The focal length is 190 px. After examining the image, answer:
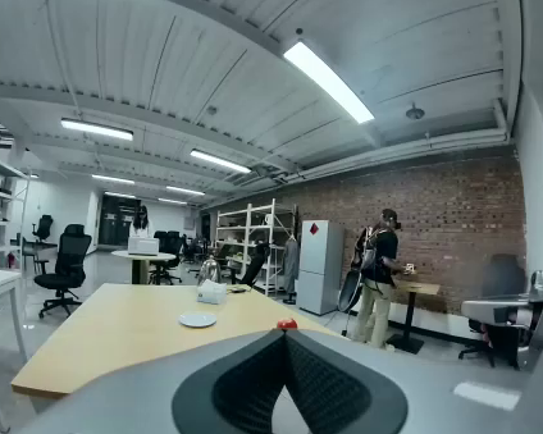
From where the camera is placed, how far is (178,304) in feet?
2.858

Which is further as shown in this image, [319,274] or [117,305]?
[319,274]

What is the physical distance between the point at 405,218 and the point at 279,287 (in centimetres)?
267.8

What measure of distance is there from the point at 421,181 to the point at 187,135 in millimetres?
3587

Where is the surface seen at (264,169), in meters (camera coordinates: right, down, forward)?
(-0.167, -1.110, 4.494)

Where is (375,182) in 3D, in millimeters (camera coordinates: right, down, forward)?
(1701, -597, 2931)

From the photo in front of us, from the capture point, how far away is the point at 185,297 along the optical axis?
38.85 inches

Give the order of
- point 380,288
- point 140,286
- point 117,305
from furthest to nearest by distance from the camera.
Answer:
point 380,288 > point 140,286 > point 117,305

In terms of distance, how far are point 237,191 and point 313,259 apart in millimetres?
3803

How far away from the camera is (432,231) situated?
2149 mm

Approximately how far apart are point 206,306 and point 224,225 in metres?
5.012

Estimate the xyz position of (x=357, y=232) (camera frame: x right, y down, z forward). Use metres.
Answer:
(1.449, 0.241, 3.055)

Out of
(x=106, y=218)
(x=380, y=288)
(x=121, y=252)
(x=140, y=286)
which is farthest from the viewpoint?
(x=106, y=218)

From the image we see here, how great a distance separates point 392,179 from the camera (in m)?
2.717

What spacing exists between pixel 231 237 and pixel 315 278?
3.429 m

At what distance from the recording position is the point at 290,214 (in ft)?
14.530

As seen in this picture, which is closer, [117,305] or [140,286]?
[117,305]

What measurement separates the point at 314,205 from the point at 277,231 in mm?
1151

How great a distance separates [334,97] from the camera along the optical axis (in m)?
1.654

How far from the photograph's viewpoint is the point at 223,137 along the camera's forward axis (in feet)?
10.533

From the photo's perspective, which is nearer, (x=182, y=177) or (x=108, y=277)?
(x=108, y=277)

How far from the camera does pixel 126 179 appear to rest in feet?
15.581

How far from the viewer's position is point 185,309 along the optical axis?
0.813 m
